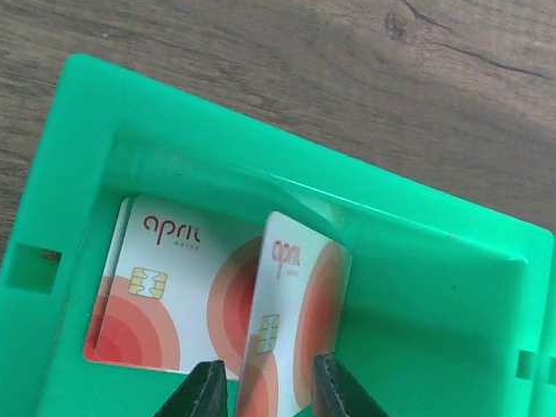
Looking through the camera, pixel x=490, y=413 is about 11 cm away.
Looking through the camera, the credit card @ x=294, y=323 is about 12 cm away.
Looking through the camera, pixel x=427, y=216 is about 10 cm away.
Looking through the camera, pixel x=418, y=166 is about 20 cm away.
Looking through the camera, pixel x=284, y=265 is about 11 cm away.
Looking through the camera, pixel x=227, y=310 is about 15 cm away.
For pixel x=362, y=318 versus pixel x=402, y=79, closer to the camera is pixel x=362, y=318.
The vector from pixel x=490, y=413 to the credit card @ x=294, y=323 has a length of 5 cm.
